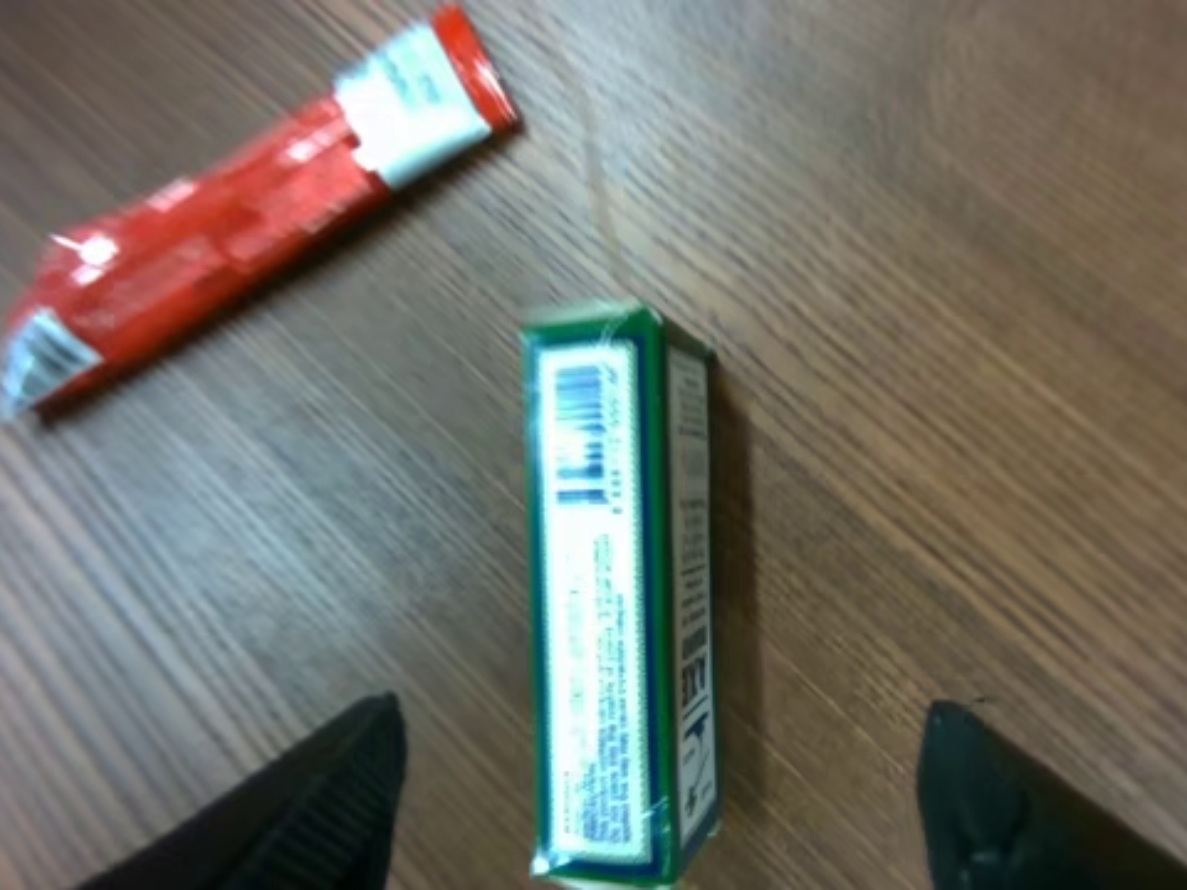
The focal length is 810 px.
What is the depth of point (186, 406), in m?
0.195
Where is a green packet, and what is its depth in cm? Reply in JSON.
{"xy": [614, 362], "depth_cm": 13.0}
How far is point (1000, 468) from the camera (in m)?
0.148
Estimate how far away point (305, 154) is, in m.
0.172
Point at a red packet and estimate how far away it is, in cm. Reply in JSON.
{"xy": [154, 268], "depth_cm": 17.8}
